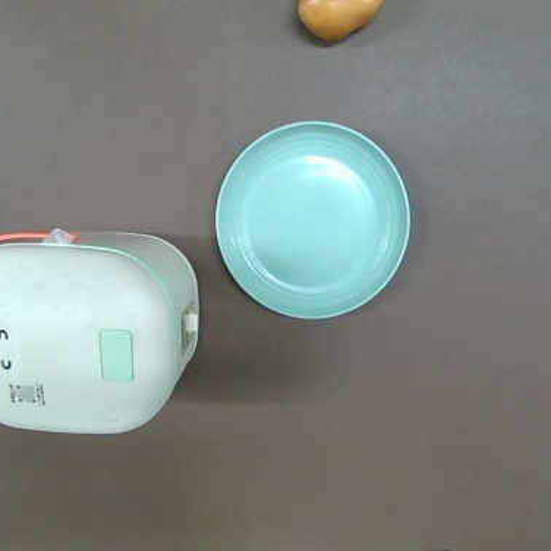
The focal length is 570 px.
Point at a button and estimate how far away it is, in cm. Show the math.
Position in the image: (113, 340)
Endpoints: (116, 330), (116, 380)
Size in the image = 380 - 330 = 50 px
Physical size ≈ 4.2 cm
Distance from the camera = focal length * physical size / size in the image = 570 * 4.2 / 50 = 47.9 cm
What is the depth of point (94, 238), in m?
0.517
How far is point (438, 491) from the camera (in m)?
0.694
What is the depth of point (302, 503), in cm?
70.7
